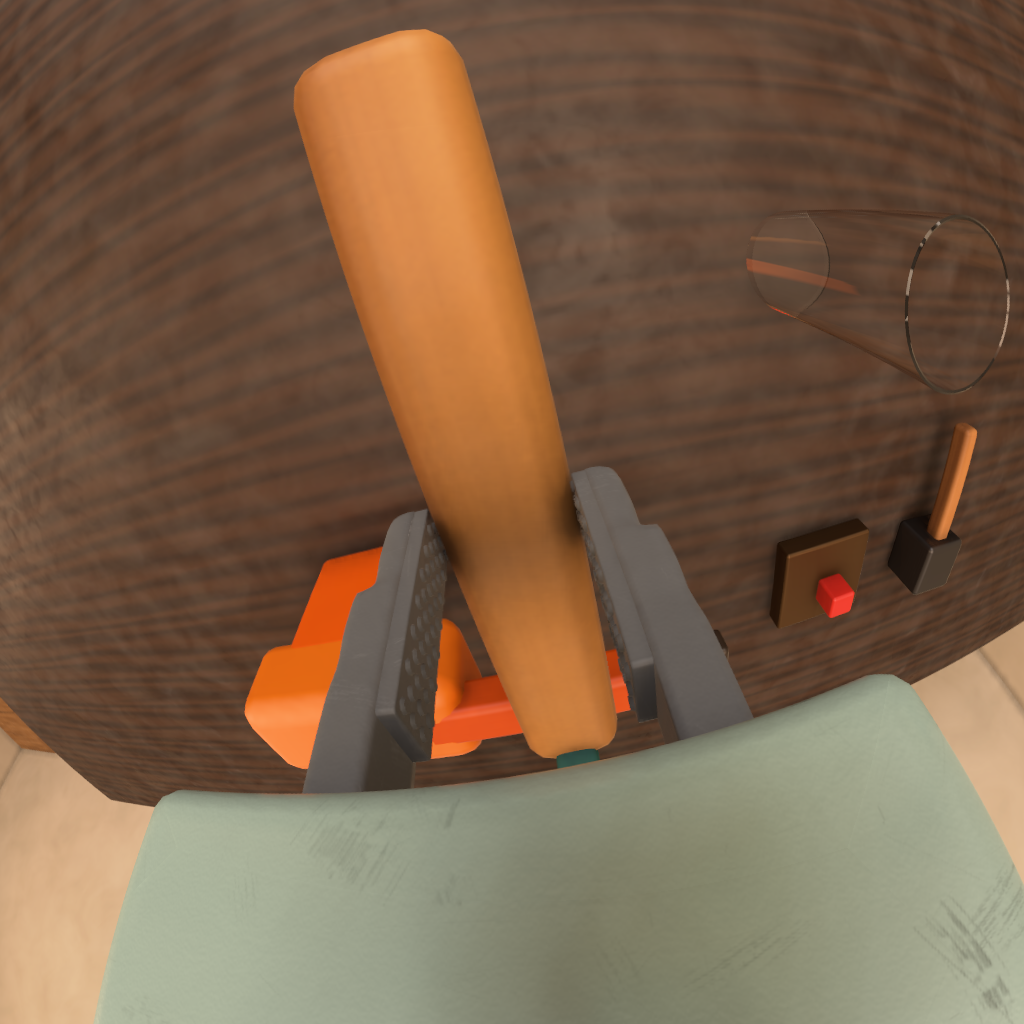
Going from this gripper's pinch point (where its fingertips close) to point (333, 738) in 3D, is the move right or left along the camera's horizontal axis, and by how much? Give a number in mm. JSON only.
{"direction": "left", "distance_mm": 24}

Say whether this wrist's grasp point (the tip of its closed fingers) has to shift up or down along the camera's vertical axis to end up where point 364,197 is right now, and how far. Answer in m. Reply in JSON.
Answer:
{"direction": "up", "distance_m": 0.050}

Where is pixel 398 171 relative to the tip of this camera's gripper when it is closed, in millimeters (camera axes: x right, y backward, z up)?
(-18, 63, 54)

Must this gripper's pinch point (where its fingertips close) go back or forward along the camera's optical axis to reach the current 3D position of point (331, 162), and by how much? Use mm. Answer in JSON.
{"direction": "back", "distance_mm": 64}

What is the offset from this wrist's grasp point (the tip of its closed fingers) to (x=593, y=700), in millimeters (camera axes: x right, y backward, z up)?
(28, -14, -66)

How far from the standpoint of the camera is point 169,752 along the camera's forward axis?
535 mm

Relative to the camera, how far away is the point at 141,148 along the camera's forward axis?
0.195 metres

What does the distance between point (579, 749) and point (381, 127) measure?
0.187m

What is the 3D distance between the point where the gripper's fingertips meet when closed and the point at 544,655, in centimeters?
4.8

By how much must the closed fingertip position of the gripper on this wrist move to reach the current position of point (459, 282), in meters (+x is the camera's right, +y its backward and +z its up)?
(-0.008, 0.051, 0.036)

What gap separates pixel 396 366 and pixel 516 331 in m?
0.024

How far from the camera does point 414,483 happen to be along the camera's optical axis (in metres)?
0.336

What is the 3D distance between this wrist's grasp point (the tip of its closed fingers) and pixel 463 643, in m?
0.164

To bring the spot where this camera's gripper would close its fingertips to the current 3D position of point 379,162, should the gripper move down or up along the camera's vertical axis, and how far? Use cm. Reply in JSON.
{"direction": "up", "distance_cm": 5.6}

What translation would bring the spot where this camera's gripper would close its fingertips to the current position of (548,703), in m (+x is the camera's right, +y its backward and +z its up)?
(0.013, -0.012, -0.066)

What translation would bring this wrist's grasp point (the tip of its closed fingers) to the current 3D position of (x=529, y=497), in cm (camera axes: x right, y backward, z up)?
(0.6, 2.6, -0.3)

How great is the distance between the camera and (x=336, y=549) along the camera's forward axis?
0.362 metres

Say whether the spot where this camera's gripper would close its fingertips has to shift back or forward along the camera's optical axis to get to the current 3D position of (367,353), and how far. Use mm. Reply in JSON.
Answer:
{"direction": "forward", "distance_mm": 152}

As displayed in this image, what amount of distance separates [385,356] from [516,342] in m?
0.026

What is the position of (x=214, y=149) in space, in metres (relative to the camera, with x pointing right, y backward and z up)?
(-0.182, -0.207, 0.221)
